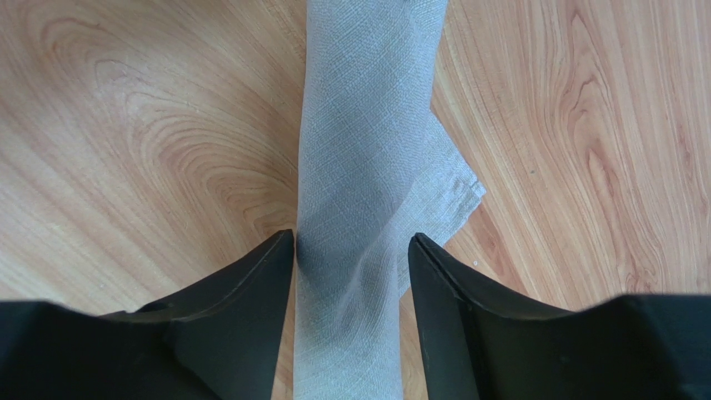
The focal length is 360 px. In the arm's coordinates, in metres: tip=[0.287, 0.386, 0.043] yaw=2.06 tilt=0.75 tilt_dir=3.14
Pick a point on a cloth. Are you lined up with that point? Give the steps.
Cloth: at (391, 186)
Where the gripper would land, going straight down: (349, 239)
Offset right in the picture ≈ 0.017 m
Offset up in the picture ≈ 0.021 m
Picture right, in the arm's axes = (cos(yaw), sin(yaw)) = (cos(2.06), sin(2.06)) = (-0.470, 0.883)
Picture up, in the arm's axes = (-sin(yaw), cos(yaw)) = (-0.883, -0.470)
Move = offset right × picture right + offset up × picture up = 0.017 × (-0.470, 0.883) + 0.021 × (-0.883, -0.470) = (-0.027, 0.005) m
Target = tip + move = (0.287, 0.386) + (-0.027, 0.005) = (0.260, 0.391) m
Length of the move = √((-0.027)² + 0.005²) = 0.027 m
Lined up (within 0.02 m)? 0.027 ≥ 0.02, so no
